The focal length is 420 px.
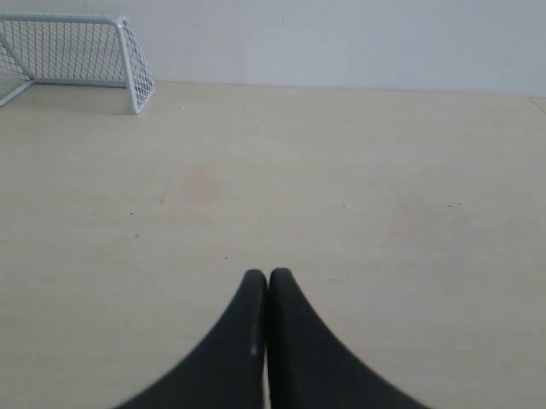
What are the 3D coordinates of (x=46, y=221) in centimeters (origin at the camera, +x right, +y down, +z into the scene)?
(-21.4, 3.2, 40.3)

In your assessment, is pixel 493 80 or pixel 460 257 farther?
pixel 493 80

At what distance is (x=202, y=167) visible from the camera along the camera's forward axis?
48.2cm

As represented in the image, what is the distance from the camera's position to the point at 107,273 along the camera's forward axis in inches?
13.79

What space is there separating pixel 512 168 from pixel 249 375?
1.676 ft

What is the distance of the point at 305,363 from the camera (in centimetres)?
7.2

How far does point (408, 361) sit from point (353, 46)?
18.40 inches

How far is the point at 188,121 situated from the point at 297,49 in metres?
0.201

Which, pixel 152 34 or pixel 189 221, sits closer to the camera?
pixel 189 221

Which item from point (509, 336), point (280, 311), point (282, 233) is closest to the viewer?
point (280, 311)

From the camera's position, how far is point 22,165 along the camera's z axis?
47.9cm

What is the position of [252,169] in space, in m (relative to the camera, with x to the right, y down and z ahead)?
(-0.022, -0.020, 0.479)

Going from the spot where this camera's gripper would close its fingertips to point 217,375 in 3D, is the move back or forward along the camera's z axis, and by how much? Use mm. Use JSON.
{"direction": "back", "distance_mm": 53}

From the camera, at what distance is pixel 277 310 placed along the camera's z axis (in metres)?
0.092

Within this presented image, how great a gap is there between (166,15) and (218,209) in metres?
0.350

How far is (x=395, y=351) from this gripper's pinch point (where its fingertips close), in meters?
0.215

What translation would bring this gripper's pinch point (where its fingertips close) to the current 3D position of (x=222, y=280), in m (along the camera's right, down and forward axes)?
(-0.040, 0.045, 0.227)

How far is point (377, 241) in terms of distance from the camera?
15.22 inches

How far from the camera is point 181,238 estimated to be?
38.7 cm

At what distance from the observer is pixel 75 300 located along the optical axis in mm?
328

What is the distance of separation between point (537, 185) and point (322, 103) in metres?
0.295

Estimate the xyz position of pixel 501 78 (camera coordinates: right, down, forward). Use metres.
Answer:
(0.345, -0.163, 0.638)

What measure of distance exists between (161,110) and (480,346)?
0.480 meters

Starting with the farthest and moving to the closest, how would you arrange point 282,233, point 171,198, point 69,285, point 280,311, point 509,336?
point 171,198 > point 282,233 > point 69,285 > point 509,336 > point 280,311

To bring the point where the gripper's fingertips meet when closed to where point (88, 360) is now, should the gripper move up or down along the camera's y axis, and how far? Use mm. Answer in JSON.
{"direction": "down", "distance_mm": 86}

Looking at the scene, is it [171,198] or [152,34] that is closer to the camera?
[171,198]

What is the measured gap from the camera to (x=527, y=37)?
59.6 centimetres
